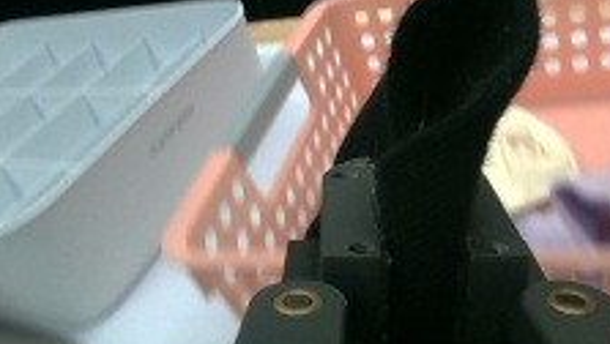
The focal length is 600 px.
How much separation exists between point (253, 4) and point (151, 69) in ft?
3.727

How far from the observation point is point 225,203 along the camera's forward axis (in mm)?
249

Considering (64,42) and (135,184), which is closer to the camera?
(135,184)

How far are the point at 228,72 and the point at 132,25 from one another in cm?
14.4

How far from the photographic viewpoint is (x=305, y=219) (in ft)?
0.992

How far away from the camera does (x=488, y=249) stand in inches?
3.03

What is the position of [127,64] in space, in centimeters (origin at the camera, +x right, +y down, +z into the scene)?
(-13.8, -8.5, 47.9)

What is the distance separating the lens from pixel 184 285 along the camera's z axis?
329 millimetres

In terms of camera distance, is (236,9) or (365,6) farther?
(236,9)

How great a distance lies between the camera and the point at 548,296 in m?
0.072

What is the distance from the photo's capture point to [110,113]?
439 mm

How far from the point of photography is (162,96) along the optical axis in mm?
342

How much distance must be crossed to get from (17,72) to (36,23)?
4.8 cm

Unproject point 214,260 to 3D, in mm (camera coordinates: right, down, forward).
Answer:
(-30, 30, 206)

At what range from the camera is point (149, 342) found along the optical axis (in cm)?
30.4

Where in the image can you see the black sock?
(444,55)

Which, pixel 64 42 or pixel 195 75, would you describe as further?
pixel 64 42
